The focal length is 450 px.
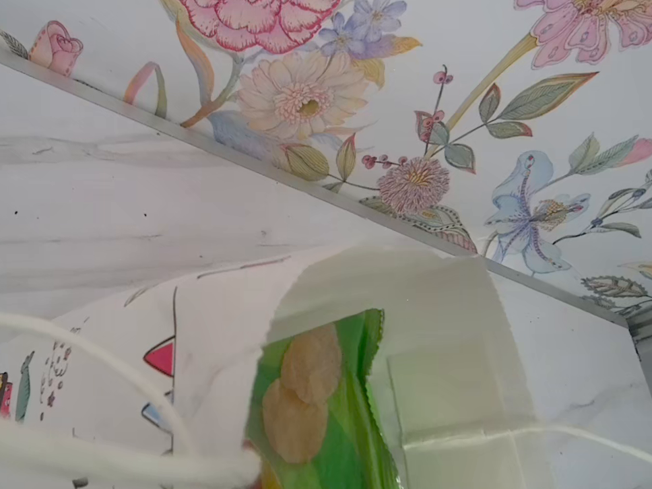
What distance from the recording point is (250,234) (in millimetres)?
485

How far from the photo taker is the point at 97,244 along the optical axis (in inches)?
14.89

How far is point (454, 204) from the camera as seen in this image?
2.193ft

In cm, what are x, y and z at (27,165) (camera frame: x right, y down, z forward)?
(-27.6, -7.1, 37.4)

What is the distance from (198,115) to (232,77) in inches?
2.48

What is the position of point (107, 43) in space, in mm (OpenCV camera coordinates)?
(-231, -201, 452)

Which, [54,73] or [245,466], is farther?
[54,73]

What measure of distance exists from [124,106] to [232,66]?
5.15 inches

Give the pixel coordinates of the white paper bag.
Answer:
(450, 369)

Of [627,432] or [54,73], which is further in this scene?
[627,432]

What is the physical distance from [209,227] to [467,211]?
1.229 ft

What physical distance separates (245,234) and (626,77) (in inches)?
15.77

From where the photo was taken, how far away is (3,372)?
0.218 metres

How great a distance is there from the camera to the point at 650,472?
0.655m

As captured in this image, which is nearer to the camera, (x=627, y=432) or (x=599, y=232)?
(x=627, y=432)

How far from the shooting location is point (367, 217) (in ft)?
1.999

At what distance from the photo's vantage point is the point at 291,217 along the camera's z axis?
53.1 centimetres

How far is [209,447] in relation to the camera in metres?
0.089
